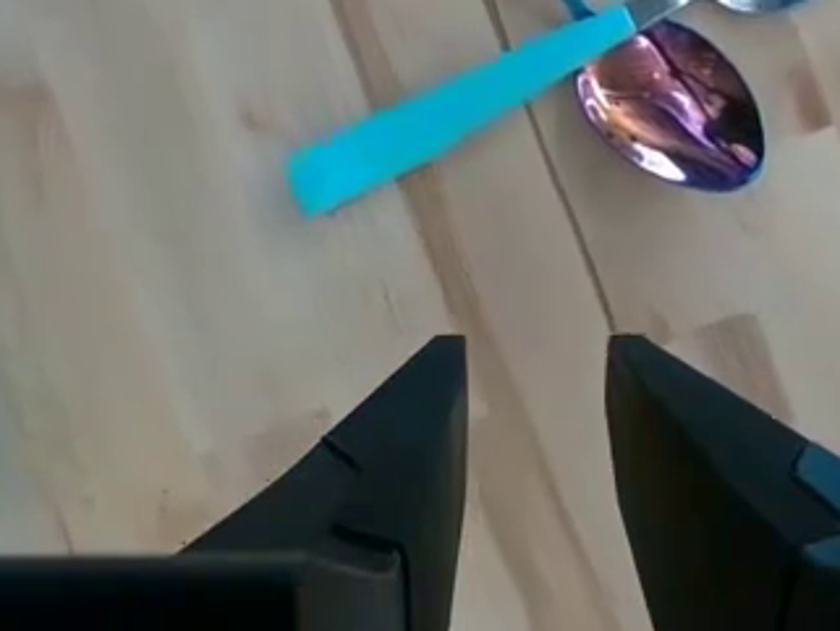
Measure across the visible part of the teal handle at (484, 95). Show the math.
True size ≈ 11.3 cm
Edges: (294, 191), (631, 23)
Size in pixels = √((631 − 294)² + (191 − 23)²) = 377 px
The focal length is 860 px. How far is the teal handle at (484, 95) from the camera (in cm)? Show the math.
Distance from the camera = focal length × true size / size in pixels = 860 × 11.3 / 377 = 25.8 cm
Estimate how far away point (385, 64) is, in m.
0.258
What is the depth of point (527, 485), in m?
0.260
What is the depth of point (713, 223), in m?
0.262
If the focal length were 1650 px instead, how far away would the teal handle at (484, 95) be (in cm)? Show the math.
Distance from the camera = focal length × true size / size in pixels = 1650 × 11.3 / 377 = 49.5 cm
